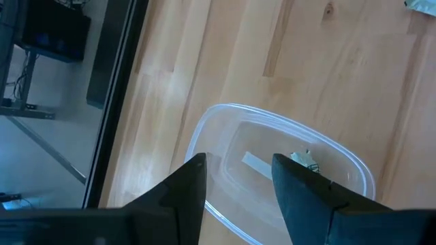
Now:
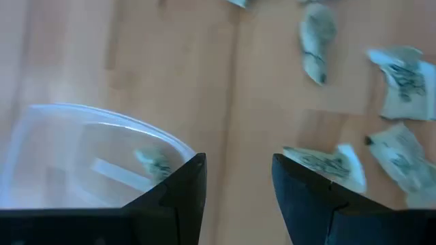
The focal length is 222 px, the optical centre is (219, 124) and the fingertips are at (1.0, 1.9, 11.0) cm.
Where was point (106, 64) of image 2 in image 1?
[266, 73]
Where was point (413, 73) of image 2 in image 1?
out of view
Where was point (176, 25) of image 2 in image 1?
[343, 38]
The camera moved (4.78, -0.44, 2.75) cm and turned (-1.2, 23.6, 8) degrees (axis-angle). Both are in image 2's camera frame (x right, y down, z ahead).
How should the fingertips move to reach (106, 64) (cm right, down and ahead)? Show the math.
Match in image 1: (266, 73)
Lens distortion: small
With the camera's turn undone = (266, 73) rotated by (1.2, -23.6, -8) degrees = (165, 68)
Disparity in x = 165 - 106 = 59 px
Pixels from centre = 165 - 219 = -54 px
Depth = (focal length × move right - pixels from centre × move ahead) / disparity = (222 × 4.78 - (-54) × 2.75) / 59 = (1061.16 - (-148.5)) / 59 = 1209.66 / 59 = 20.5 cm
Right of the camera ≈ -10.6 cm
Down from the camera ≈ -5.6 cm
From the fingertips = (right, down, depth) - fingertips = (-10.6, -5.6, 20.5) - (1.0, 1.9, 11.0) = (-11.6, -7.5, 9.5) cm
Would the fingertips close on that exact spot? no
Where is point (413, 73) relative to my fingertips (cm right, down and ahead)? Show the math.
Match in image 1: out of view, so can't triangulate
Depth by eye ≈ 14.8 cm
Right of the camera ≈ 13.1 cm
Down from the camera ≈ -3.5 cm
From the fingertips = (right, down, depth) - fingertips = (13.1, -3.5, 14.8) - (1.0, 1.9, 11.0) = (12.1, -5.4, 3.8) cm
Would the fingertips close on that exact spot? no
